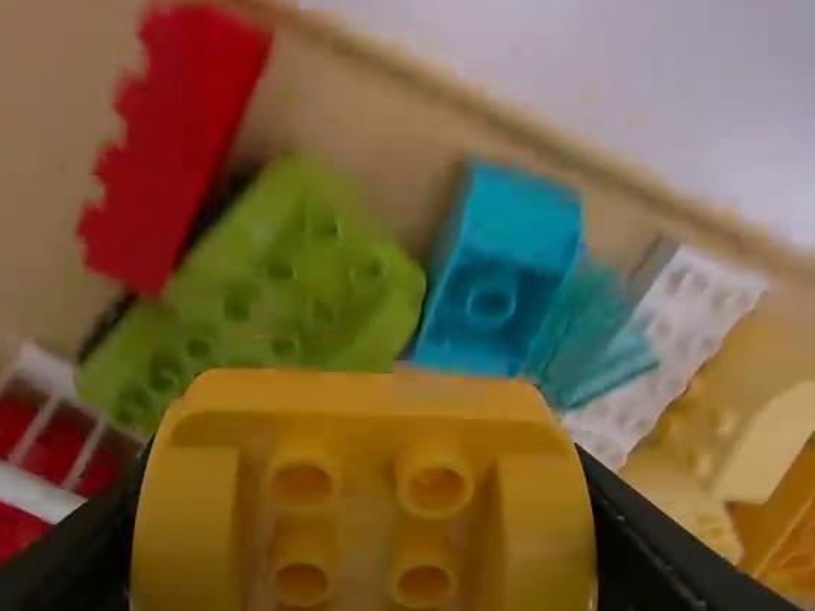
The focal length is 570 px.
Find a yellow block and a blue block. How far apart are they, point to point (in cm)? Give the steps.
Yellow block: pixel (368, 478), depth ~ 7.3 cm
Blue block: pixel (500, 268), depth ~ 14.4 cm
Offset in the image plane ~ 4.4 cm
Depth offset = 14.4 - 7.3 = 7.1 cm
Total distance = sqrt(offset in the image plane**2 + depth offset**2) = sqrt(4.4**2 + 7.1**2) = 8.4 cm
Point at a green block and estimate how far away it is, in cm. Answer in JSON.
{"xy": [295, 268], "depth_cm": 14.3}
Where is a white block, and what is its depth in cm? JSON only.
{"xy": [676, 340], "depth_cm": 17.3}
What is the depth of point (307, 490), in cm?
7.1
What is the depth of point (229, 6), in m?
0.134
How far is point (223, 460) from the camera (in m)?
0.070
